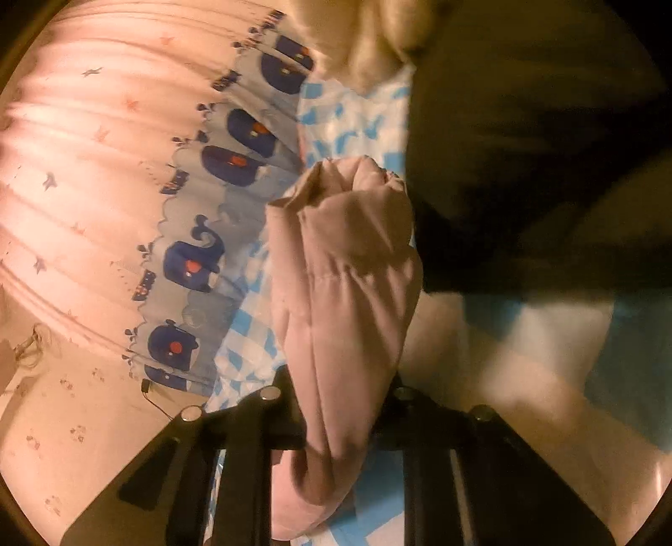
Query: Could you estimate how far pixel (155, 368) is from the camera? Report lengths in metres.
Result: ~0.89 metres.
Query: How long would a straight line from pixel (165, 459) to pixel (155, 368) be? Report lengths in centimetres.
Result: ~117 centimetres.
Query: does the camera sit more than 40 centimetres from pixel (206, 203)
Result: Yes.
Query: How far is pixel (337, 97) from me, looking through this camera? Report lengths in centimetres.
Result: ~62 centimetres.
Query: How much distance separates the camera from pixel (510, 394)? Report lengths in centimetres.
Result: ~10 centimetres.
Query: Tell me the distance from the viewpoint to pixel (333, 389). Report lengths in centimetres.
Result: ~7 centimetres.
